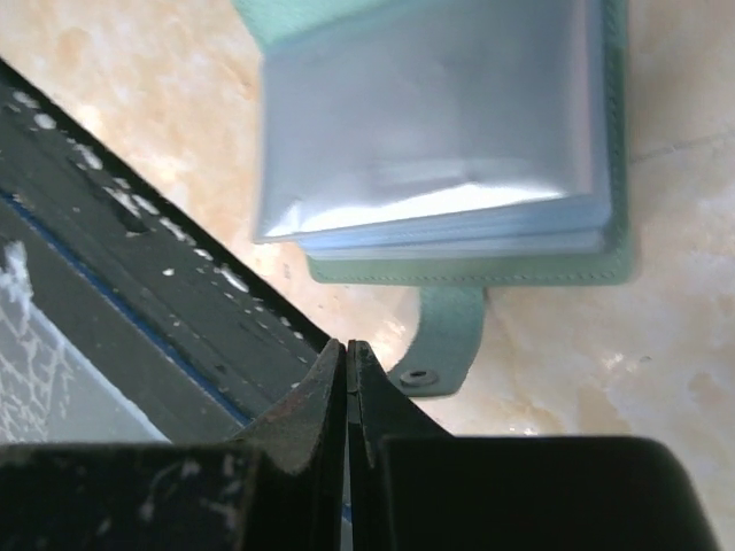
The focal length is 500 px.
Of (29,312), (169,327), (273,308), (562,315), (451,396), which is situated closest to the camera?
(562,315)

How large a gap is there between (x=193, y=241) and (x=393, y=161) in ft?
0.391

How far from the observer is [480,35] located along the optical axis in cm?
11.9

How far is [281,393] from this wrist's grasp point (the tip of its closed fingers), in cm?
8.0

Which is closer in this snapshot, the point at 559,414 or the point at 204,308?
the point at 559,414

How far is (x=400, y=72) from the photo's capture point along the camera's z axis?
0.422ft

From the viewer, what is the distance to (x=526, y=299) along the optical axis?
15.0 cm

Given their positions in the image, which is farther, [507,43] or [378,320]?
[378,320]

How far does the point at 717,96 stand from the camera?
0.112m

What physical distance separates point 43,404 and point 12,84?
20.3 cm

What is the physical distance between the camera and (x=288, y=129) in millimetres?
144

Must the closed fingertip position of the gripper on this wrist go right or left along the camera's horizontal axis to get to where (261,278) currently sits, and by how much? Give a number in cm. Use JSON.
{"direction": "left", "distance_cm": 3.8}

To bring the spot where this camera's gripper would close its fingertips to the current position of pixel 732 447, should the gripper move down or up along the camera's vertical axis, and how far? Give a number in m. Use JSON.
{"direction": "down", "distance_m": 0.026}

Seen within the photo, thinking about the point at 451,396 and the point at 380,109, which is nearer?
the point at 380,109

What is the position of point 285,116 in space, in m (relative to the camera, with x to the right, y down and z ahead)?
(-0.024, -0.047, 0.146)

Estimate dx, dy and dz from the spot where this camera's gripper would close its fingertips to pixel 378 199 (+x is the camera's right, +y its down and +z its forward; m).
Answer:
(0.008, -0.041, -0.021)

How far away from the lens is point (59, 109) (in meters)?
0.227

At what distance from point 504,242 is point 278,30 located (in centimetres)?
9.6

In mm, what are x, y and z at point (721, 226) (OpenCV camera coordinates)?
(86, -12, 120)

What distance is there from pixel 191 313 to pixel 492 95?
166 mm

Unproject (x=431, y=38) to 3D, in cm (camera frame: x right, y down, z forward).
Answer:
(1.6, -6.0, 12.6)

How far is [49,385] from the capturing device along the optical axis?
30.8cm

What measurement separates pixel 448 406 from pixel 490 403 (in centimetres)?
1.6

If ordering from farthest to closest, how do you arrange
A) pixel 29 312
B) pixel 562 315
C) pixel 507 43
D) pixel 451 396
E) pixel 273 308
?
pixel 29 312
pixel 273 308
pixel 451 396
pixel 562 315
pixel 507 43

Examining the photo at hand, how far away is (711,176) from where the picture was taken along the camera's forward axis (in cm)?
11.7

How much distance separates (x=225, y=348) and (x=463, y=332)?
0.115m

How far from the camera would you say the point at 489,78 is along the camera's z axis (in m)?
0.116
